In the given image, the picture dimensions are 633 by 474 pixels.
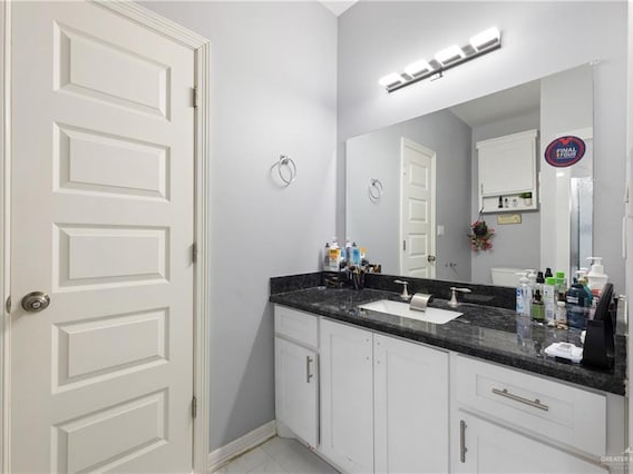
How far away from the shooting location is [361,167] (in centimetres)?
216

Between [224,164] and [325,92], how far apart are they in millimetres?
1047

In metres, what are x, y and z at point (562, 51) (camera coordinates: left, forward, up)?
(-1.08, 1.36, 0.82)

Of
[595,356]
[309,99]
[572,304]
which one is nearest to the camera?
[595,356]

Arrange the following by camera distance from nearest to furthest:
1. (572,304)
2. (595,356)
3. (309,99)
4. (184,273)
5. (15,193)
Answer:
(595,356), (15,193), (572,304), (184,273), (309,99)

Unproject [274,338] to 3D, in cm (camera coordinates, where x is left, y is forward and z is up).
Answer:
(26, 185, -63)

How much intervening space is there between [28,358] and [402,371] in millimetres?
1391

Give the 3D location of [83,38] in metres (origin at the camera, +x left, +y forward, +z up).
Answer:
(0.92, 1.15, 0.78)

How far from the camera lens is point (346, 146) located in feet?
7.30

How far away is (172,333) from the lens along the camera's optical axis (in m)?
1.40

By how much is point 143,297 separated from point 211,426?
0.81m

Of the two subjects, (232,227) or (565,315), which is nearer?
(565,315)

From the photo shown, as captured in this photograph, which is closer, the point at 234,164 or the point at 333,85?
the point at 234,164

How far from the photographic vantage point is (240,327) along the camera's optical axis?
1.70 metres

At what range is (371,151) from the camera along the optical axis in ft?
6.88

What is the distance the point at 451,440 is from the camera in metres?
1.08

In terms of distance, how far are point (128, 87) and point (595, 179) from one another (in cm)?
198

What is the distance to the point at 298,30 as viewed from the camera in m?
2.00

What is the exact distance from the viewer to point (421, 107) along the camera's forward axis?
183 centimetres

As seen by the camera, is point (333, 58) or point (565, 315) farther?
point (333, 58)

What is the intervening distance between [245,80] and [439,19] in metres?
1.16

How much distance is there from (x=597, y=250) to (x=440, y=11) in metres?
1.48

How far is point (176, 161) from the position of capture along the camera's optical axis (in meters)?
1.41
